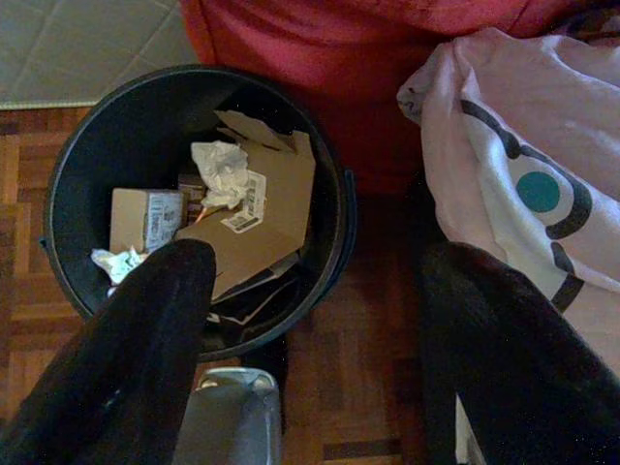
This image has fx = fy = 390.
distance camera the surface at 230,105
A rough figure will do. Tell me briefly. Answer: I'd say 439 millimetres.
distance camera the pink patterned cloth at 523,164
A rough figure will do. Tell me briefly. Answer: I'd say 254 millimetres.
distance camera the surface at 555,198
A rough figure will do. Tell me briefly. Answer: I'd say 243 millimetres.
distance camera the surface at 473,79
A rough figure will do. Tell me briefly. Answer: I'd say 279 millimetres.
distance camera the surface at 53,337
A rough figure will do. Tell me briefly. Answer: I'd say 652 millimetres.
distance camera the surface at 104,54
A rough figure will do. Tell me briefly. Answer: I'd say 563 millimetres.
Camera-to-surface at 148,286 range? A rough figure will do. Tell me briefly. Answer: Roughly 72 millimetres.
